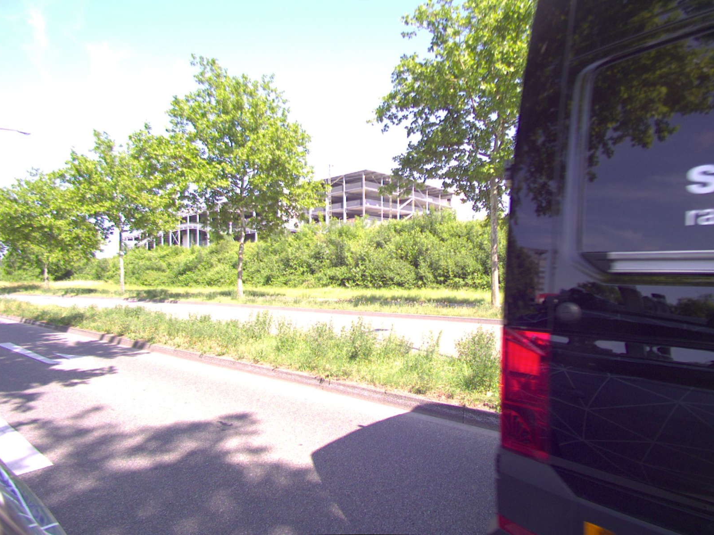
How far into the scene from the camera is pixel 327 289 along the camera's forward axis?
111 ft

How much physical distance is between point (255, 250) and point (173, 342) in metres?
44.8

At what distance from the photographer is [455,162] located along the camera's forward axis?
171 centimetres

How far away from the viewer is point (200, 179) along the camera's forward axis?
69.9ft

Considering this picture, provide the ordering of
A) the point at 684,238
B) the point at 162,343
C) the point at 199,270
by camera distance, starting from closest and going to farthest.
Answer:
the point at 684,238
the point at 162,343
the point at 199,270

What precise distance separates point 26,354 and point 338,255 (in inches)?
1064

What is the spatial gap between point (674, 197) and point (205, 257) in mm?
57215

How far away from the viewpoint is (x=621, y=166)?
1307mm

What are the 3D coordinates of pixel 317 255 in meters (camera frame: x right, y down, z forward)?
(-3.45, -1.03, 39.06)

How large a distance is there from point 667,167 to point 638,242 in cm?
22

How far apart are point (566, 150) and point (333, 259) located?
37.6 m

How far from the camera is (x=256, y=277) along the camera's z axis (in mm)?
40970

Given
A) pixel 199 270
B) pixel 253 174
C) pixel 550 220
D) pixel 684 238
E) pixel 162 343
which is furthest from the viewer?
pixel 199 270

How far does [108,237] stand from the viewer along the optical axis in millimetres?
37383

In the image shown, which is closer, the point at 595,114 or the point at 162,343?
the point at 595,114

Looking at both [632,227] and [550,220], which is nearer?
[632,227]

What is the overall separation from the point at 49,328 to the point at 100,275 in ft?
214

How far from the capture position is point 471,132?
1.70 m

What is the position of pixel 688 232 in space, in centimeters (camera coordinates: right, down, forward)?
(92, -9, 121)

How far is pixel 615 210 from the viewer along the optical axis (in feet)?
4.30

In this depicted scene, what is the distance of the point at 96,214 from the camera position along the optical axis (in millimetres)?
31504

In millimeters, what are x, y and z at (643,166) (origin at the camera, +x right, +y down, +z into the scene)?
(837, -287, 1283)

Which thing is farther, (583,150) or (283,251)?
(283,251)
